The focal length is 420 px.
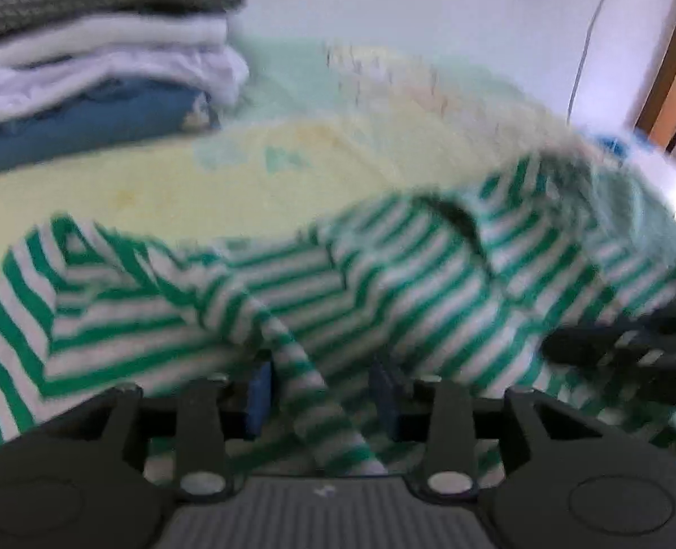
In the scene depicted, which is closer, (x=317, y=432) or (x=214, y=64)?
(x=317, y=432)

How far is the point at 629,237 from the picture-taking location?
11.87 inches

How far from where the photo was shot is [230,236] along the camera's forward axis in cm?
24.5

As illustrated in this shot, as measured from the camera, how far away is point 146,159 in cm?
28.5

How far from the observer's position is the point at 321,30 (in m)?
0.535

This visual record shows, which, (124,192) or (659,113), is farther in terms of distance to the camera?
(659,113)

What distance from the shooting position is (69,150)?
26.8 cm

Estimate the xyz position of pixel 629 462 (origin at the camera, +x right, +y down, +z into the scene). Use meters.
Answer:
(0.053, 0.035, 0.057)

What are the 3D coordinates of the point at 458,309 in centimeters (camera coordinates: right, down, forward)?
(5.2, 1.5, 17.6)

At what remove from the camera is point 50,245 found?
0.586 feet

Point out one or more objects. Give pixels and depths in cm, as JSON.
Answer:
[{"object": "yellow-green cartoon sheet", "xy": [316, 166], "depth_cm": 31.2}, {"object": "green-and-white striped shirt", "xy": [181, 301], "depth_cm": 17.5}]

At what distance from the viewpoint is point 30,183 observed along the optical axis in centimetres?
24.7

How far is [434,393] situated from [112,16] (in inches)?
12.52

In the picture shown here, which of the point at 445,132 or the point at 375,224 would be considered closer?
the point at 375,224

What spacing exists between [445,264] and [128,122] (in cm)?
25.2

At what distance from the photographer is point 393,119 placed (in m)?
0.392

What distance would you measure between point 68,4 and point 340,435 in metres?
0.317

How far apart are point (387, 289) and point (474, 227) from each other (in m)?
0.078
